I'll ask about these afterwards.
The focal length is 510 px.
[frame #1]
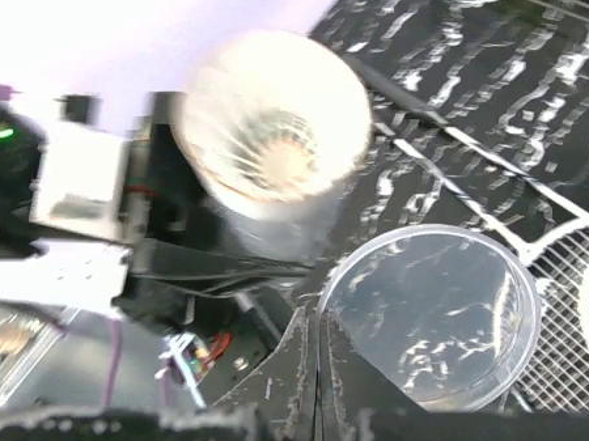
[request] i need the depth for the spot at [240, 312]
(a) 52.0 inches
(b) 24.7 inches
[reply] (b) 24.7 inches
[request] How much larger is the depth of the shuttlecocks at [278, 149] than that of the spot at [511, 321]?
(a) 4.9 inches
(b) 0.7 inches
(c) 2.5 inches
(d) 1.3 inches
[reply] (c) 2.5 inches
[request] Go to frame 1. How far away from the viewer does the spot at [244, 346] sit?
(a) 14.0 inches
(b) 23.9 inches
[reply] (b) 23.9 inches
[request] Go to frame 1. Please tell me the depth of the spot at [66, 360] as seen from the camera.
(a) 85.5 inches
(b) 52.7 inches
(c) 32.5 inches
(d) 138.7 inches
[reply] (c) 32.5 inches
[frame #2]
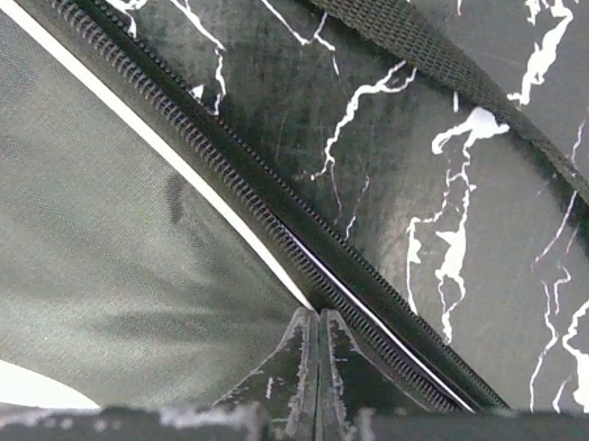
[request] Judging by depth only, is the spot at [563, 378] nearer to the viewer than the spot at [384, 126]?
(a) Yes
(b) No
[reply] (b) No
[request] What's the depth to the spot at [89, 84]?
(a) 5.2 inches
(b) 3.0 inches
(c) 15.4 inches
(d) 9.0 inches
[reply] (a) 5.2 inches
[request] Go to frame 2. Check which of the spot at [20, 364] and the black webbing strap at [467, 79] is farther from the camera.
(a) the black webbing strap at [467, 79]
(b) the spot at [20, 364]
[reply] (b) the spot at [20, 364]
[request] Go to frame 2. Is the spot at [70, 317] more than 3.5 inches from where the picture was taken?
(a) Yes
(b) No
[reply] (a) Yes
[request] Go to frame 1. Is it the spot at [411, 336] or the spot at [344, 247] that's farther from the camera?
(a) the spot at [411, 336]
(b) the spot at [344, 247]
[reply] (b) the spot at [344, 247]
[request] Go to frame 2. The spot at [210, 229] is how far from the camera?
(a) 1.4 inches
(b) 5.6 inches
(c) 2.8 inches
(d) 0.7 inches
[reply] (b) 5.6 inches
